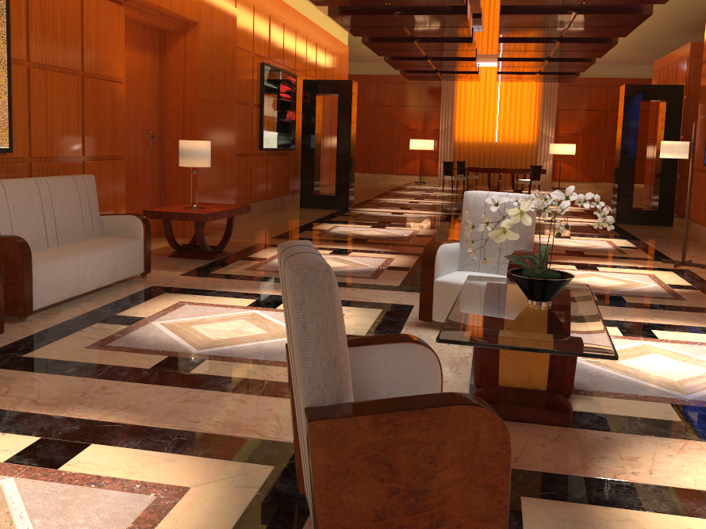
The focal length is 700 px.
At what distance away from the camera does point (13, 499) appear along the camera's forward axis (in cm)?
255

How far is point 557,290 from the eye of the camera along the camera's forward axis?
3.58m

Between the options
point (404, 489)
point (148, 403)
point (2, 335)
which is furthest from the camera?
point (2, 335)

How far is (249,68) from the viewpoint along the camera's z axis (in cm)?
1095

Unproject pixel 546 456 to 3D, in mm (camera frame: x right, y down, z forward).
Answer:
(821, 810, 3030)

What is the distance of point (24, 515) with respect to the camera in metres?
2.44

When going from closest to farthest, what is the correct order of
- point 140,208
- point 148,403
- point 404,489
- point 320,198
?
1. point 404,489
2. point 148,403
3. point 140,208
4. point 320,198

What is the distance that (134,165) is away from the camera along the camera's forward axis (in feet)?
27.6

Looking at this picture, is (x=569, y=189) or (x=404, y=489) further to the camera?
(x=569, y=189)

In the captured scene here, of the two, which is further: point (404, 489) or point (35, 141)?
point (35, 141)

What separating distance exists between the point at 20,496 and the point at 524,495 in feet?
6.02

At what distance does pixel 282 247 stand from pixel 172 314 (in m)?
3.16

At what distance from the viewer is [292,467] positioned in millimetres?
2856

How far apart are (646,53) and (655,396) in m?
19.0

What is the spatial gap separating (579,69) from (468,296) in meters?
14.9

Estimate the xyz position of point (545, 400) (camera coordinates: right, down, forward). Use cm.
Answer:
(93, 66, 346)

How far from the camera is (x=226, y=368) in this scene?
4.04 m

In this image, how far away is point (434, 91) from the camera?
79.3ft

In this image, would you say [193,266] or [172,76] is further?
[172,76]

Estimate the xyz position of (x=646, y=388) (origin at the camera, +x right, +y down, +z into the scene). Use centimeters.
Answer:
(162, 68, 393)

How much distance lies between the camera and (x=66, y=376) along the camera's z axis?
3.82 metres

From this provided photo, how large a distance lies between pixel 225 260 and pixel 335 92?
21.9 feet

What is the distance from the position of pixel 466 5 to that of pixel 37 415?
355 inches
